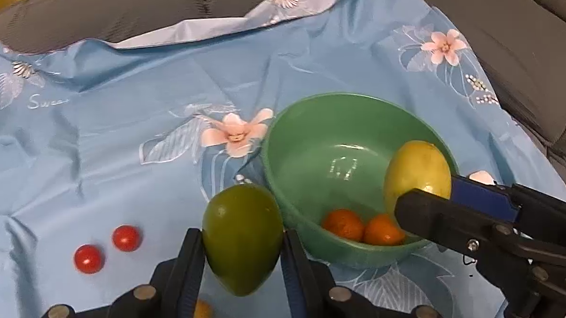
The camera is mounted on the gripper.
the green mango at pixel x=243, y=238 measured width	3.2 cm.
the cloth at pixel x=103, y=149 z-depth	36.8 cm.
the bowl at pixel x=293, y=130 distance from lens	32.6 cm.
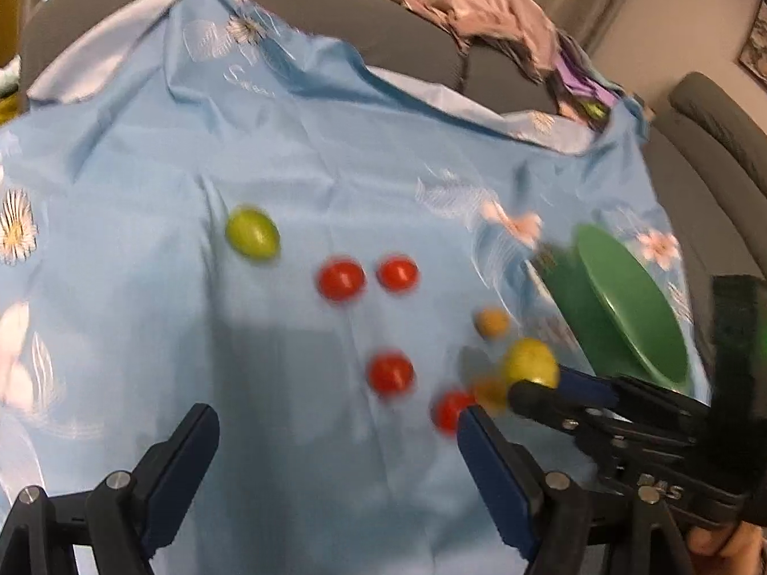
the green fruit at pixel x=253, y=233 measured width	3.8 cm.
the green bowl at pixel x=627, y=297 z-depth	33.3 cm.
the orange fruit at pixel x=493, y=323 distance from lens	25.6 cm.
